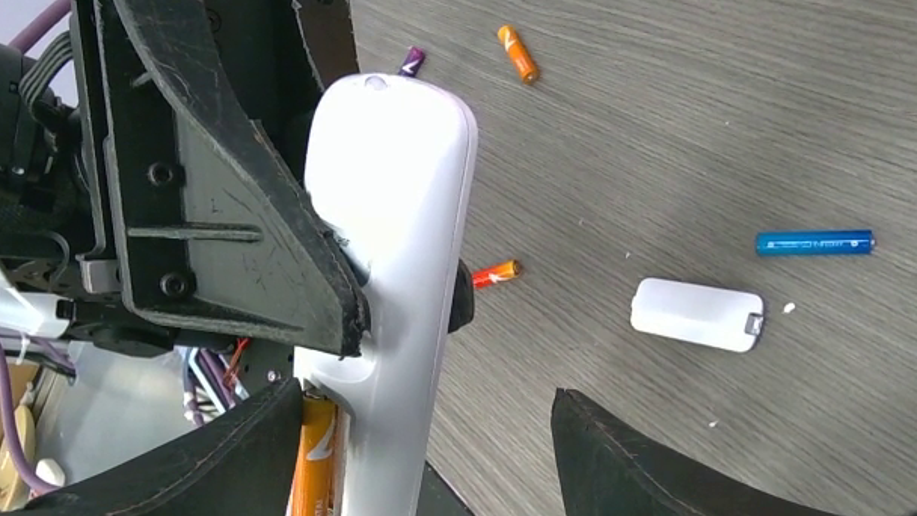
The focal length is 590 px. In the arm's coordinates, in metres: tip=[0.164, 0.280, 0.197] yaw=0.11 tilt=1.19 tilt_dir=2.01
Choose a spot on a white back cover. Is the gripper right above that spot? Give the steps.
White back cover: pixel (694, 311)
Spot straight below the gripper: (425, 396)
Gap right in the picture ≈ 0.021 m
Gap up in the picture ≈ 0.050 m
Picture right, in the arm's axes = (cos(yaw), sin(yaw)) = (cos(0.11), sin(0.11)) = (0.994, 0.110)
Picture up, in the arm's axes = (-sin(yaw), cos(yaw)) = (-0.110, 0.994)
Move = gap right × picture right + gap up × picture up = 0.021 × (0.994, 0.110) + 0.050 × (-0.110, 0.994) = (0.015, 0.052) m
New position = tip + move = (0.164, 0.280) + (0.015, 0.052) = (0.179, 0.332) m
Length of the move = √(0.015² + 0.052²) = 0.054 m
Lined up (within 0.02 m)? 0.054 ≥ 0.02, so no
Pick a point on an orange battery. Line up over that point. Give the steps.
Orange battery: pixel (314, 469)
Spot straight below the gripper: (425, 396)
Gap right in the picture ≈ -0.026 m
Gap up in the picture ≈ -0.018 m
Picture right, in the arm's axes = (cos(yaw), sin(yaw)) = (cos(0.11), sin(0.11)) = (0.994, 0.110)
Picture up, in the arm's axes = (-sin(yaw), cos(yaw)) = (-0.110, 0.994)
Move = gap right × picture right + gap up × picture up = -0.026 × (0.994, 0.110) + (-0.018) × (-0.110, 0.994) = (-0.024, -0.021) m
New position = tip + move = (0.164, 0.280) + (-0.024, -0.021) = (0.140, 0.259) m
Length of the move = √((-0.024)² + (-0.021)²) = 0.032 m
Lined up before the move (within 0.02 m)? 0.032 ≥ 0.02, so no
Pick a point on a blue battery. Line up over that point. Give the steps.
Blue battery: pixel (815, 243)
Spot straight below the gripper: (425, 396)
Gap right in the picture ≈ 0.072 m
Gap up in the picture ≈ 0.071 m
Picture right, in the arm's axes = (cos(yaw), sin(yaw)) = (cos(0.11), sin(0.11)) = (0.994, 0.110)
Picture up, in the arm's axes = (-sin(yaw), cos(yaw)) = (-0.110, 0.994)
Move = gap right × picture right + gap up × picture up = 0.072 × (0.994, 0.110) + 0.071 × (-0.110, 0.994) = (0.064, 0.078) m
New position = tip + move = (0.164, 0.280) + (0.064, 0.078) = (0.228, 0.358) m
Length of the move = √(0.064² + 0.078²) = 0.101 m
Lined up before the move (within 0.02 m)? 0.101 ≥ 0.02, so no
